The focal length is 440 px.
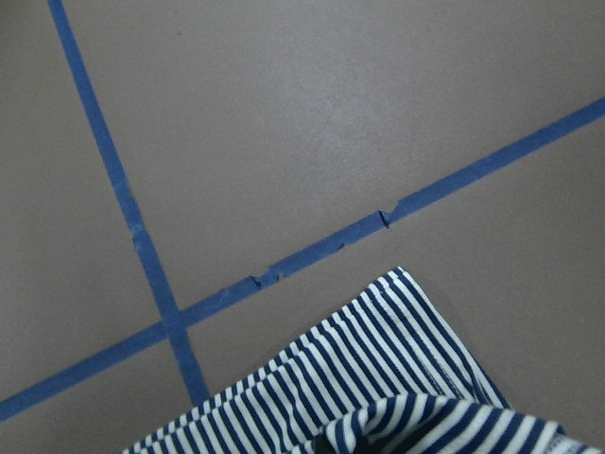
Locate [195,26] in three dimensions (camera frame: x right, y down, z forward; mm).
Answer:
(-75, -138, 304)

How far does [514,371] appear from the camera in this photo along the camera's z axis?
0.204 m

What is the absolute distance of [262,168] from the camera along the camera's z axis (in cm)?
25.9

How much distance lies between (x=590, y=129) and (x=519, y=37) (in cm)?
7.4

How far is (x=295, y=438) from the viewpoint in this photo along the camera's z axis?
0.201 meters

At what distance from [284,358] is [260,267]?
5.0 cm

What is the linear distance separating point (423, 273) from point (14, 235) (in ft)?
0.777

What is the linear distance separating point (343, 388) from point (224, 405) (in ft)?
0.191

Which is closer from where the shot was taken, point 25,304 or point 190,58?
point 25,304

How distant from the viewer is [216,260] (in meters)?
0.241

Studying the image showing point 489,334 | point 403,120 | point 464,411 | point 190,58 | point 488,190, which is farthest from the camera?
point 190,58

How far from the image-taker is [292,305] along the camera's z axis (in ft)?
0.745

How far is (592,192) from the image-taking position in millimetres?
231

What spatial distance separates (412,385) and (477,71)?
18.8cm

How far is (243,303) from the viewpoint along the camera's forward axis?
0.757 feet

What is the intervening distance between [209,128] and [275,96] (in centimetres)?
4.6

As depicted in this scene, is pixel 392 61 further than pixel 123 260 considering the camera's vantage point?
Yes

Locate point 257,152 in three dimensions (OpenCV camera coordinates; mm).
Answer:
(-28, -44, 264)

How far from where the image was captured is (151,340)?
22.9 centimetres

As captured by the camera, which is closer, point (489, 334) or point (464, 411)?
point (464, 411)

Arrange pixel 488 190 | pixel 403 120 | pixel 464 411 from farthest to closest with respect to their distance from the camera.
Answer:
pixel 403 120 → pixel 488 190 → pixel 464 411

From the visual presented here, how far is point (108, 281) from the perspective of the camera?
24.4 centimetres

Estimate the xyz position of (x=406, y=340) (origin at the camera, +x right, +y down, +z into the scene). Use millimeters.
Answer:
(50, 55, 211)
